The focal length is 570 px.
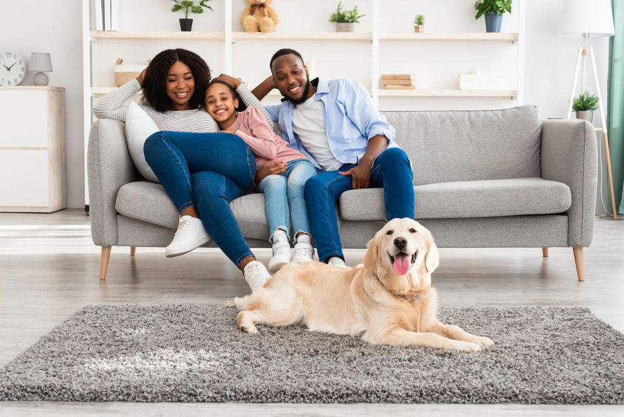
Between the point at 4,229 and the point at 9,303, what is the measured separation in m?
2.06

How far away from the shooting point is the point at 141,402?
1.22 m

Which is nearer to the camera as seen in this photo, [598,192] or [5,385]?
[5,385]

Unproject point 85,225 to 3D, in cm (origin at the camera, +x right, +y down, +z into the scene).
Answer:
(-164, 12, 414)

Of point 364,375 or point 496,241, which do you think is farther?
point 496,241

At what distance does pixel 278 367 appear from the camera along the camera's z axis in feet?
4.49

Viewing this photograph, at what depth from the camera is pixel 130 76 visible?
4613 mm

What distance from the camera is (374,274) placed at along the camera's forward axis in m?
1.57

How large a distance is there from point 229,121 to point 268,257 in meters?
0.71

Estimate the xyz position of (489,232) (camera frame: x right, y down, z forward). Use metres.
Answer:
(0.74, 0.10, 2.37)

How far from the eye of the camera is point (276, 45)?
481 centimetres

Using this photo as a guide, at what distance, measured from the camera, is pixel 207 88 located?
275 cm

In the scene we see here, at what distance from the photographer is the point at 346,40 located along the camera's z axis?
15.6 feet

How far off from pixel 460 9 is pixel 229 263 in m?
3.21

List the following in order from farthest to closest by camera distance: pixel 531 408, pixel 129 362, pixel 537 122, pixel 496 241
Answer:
1. pixel 537 122
2. pixel 496 241
3. pixel 129 362
4. pixel 531 408

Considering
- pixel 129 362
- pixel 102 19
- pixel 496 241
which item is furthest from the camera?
pixel 102 19

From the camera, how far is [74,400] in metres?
1.22

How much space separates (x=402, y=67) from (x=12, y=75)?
335 centimetres

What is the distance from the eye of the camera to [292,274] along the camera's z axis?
5.69 feet

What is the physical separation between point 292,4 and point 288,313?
12.3ft

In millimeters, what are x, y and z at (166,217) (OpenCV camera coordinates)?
(-581, 37, 2287)

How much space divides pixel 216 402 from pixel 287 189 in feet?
3.97

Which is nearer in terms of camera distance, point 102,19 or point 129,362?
point 129,362
